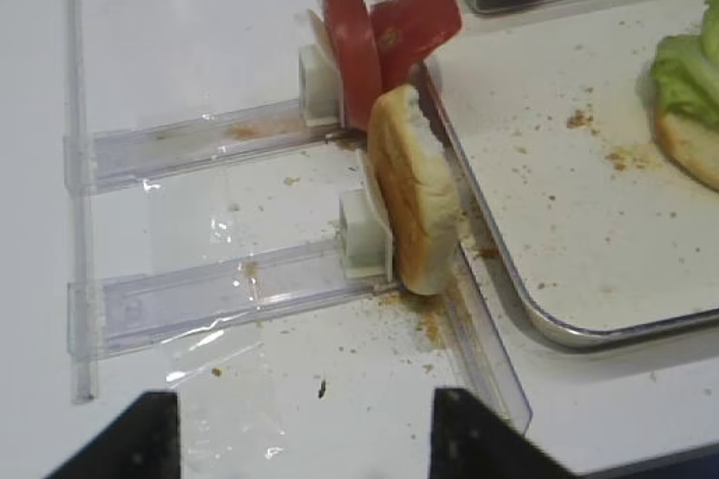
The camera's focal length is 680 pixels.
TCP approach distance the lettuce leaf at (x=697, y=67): 0.220 m
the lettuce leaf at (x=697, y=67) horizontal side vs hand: Right
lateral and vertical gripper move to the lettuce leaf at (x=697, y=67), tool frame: Right by 0.180 m / up by 0.046 m
